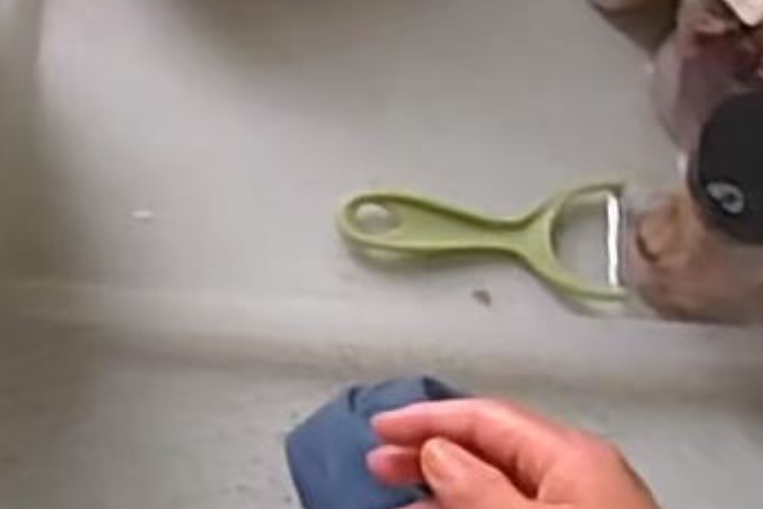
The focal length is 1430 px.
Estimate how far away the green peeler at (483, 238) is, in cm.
64.3
